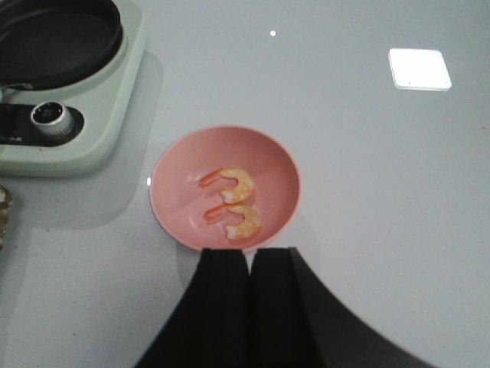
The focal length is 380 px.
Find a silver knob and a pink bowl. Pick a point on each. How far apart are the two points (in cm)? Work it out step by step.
Silver knob: pixel (51, 118), depth ≈ 34.5 cm
Pink bowl: pixel (179, 202), depth ≈ 36.8 cm
Offset in the image plane ≈ 13.6 cm
Depth offset = 36.8 − 34.5 = 2.3 cm
Straight-line distance = √(offset in the image plane² + depth offset²) = √(13.6² + 2.3²) = 13.8 cm
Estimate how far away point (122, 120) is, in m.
0.444
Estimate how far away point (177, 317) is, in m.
0.084
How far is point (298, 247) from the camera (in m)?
0.367
